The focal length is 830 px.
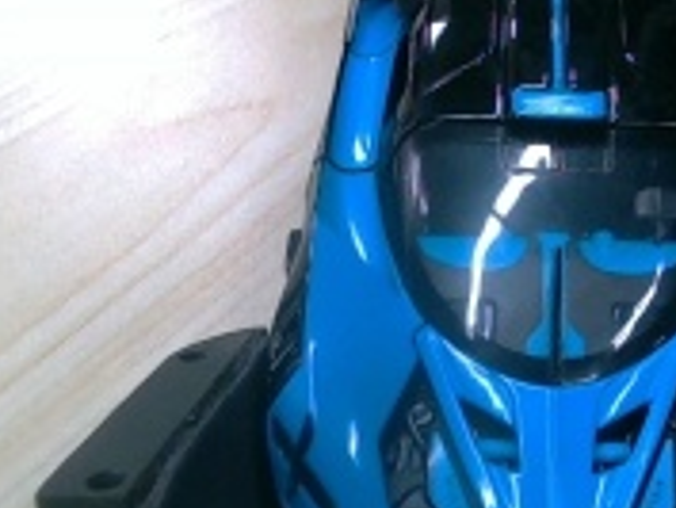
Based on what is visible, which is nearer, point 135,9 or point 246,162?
point 246,162

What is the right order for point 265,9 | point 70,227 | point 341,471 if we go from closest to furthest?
point 341,471 → point 70,227 → point 265,9

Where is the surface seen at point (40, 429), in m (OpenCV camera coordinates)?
(-0.042, 0.026, 0.126)

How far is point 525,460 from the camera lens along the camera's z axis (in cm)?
7.7

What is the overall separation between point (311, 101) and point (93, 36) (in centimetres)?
4.8

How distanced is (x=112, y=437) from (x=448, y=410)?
31 millimetres

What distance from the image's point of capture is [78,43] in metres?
0.18

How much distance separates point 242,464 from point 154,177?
8.0 centimetres

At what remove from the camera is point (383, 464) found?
81 millimetres

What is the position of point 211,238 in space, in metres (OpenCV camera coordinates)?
(-0.020, -0.002, 0.143)

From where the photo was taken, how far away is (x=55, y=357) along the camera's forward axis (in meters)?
0.13

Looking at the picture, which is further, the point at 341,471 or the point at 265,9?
the point at 265,9

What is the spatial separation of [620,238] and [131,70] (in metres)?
0.11

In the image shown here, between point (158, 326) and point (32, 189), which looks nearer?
point (158, 326)

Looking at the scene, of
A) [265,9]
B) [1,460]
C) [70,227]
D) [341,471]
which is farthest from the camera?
[265,9]

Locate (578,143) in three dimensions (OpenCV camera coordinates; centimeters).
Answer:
(2.7, -1.2, 9.0)

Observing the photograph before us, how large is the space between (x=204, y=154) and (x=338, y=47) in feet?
0.12

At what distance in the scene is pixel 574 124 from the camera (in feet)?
0.30

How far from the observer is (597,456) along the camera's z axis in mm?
76

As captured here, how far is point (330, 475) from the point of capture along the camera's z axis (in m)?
0.08

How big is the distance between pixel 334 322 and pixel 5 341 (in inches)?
2.71

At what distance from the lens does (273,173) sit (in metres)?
0.15

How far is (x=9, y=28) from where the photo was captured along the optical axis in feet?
0.59
